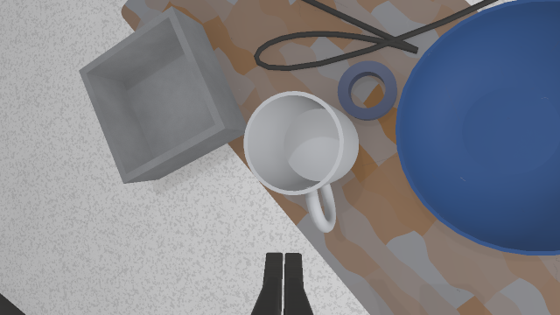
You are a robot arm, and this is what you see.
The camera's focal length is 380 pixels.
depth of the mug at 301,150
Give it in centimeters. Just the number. 36.7
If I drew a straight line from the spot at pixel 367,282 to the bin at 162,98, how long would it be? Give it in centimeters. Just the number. 28.5
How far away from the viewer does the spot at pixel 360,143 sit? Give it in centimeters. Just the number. 35.4
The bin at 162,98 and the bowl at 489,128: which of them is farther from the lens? bin
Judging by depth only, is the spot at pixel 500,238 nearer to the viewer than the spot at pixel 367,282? Yes.
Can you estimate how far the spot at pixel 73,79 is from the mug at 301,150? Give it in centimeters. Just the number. 29.8
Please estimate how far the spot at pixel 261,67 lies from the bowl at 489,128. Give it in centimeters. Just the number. 21.6
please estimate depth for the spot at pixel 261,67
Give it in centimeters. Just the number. 38.3
